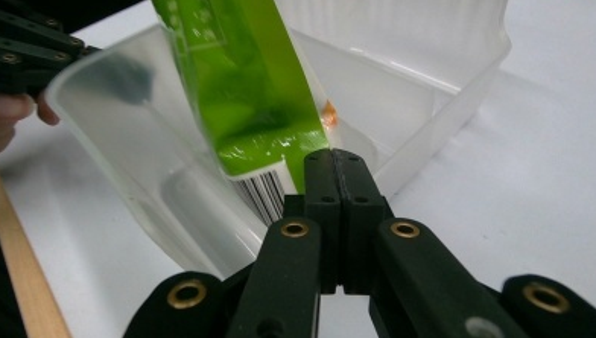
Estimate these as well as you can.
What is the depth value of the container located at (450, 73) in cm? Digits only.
24.2

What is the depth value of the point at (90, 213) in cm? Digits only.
22.5

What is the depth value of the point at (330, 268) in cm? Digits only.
8.2

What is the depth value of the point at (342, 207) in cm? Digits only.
8.1

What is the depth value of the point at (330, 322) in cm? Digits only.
16.2

